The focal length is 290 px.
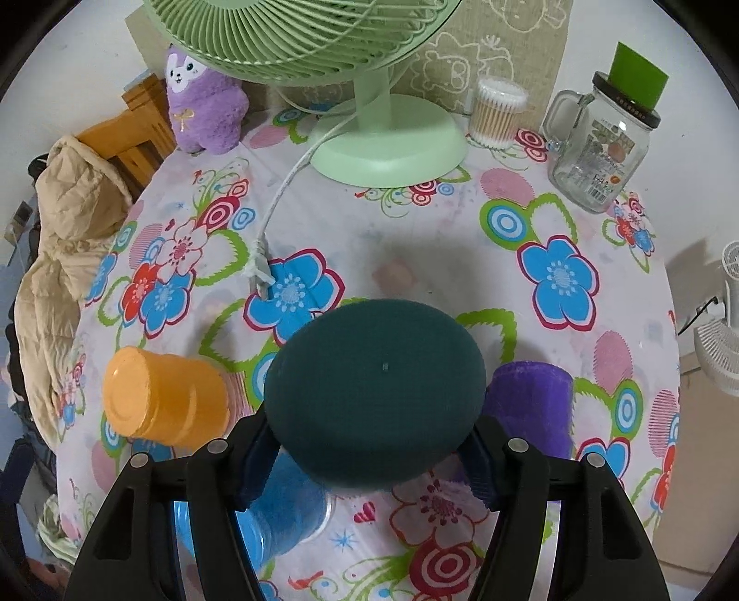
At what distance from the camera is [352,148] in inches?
9.34

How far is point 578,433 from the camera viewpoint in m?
0.152

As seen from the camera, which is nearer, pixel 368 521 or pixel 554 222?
pixel 368 521

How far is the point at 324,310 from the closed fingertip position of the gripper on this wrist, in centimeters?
9.1

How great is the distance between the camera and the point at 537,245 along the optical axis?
0.679ft

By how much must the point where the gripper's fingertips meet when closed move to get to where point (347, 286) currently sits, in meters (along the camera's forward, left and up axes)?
(0.080, 0.016, 0.059)

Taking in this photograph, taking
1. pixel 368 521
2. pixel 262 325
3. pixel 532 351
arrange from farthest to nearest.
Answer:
pixel 262 325
pixel 532 351
pixel 368 521

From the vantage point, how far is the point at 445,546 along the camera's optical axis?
137 mm

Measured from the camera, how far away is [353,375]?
2.68 inches

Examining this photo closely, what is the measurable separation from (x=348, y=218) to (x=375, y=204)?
2.7cm

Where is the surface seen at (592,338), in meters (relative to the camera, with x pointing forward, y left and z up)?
(0.175, -0.180, -0.018)

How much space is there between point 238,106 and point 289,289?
10.21 inches

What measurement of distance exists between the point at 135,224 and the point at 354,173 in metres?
0.304

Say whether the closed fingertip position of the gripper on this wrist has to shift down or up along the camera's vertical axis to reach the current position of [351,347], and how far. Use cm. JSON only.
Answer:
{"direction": "up", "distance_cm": 2.9}

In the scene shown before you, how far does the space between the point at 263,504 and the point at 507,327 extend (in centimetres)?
18.6

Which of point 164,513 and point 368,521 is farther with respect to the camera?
point 368,521

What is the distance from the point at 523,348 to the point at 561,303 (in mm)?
55

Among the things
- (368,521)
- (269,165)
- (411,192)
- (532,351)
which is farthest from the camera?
(269,165)

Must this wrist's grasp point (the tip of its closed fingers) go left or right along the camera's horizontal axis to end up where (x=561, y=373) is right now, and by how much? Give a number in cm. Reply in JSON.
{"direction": "right", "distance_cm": 10.3}

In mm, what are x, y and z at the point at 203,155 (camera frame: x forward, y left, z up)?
(306, 232, 228)

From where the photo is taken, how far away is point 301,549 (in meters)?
0.144

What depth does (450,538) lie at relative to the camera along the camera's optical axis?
0.456 feet

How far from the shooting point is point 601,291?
7.37 inches

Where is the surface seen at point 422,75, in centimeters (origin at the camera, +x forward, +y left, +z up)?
(25.2, -6.8, 29.6)

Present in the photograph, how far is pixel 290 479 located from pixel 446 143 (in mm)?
304

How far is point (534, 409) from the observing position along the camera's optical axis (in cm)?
11.7
